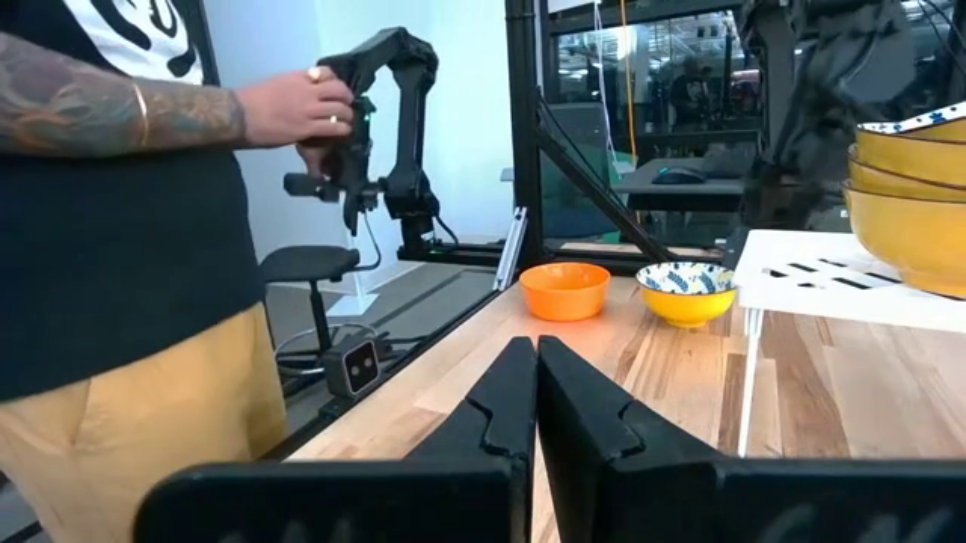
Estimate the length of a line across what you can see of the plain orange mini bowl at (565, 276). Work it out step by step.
Real span ≈ 10.4 cm
Edges: (524, 291), (606, 291)
Span in pixels = 606 − 524 = 82 px
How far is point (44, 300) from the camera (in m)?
0.384
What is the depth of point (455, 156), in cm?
322.2
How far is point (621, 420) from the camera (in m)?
0.067
